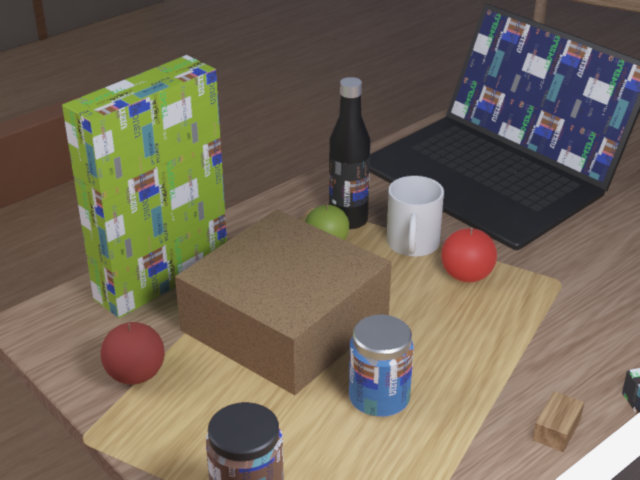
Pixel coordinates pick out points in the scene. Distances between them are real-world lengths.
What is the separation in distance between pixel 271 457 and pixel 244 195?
2024 millimetres

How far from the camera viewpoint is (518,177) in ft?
5.511

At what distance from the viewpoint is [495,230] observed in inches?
61.41

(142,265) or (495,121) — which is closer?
(142,265)

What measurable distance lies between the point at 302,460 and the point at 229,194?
6.234ft

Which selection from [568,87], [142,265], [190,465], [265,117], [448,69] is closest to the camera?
[190,465]

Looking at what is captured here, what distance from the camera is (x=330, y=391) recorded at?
1296mm

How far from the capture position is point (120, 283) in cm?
138.5

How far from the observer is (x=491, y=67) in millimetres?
1781

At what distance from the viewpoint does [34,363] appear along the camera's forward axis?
4.394 feet

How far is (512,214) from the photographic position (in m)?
1.594

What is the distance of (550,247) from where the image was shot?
5.068 ft

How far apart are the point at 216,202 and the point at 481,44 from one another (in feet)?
1.993

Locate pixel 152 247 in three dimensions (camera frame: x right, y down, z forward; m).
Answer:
(-0.224, 0.010, 1.401)

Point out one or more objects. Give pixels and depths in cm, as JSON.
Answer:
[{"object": "block", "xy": [558, 421], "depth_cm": 121.3}, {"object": "box", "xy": [282, 298], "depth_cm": 129.9}]

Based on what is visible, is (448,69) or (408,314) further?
(448,69)

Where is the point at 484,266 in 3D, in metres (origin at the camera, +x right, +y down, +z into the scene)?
(0.225, 0.036, 1.436)

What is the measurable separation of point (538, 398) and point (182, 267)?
1.691ft
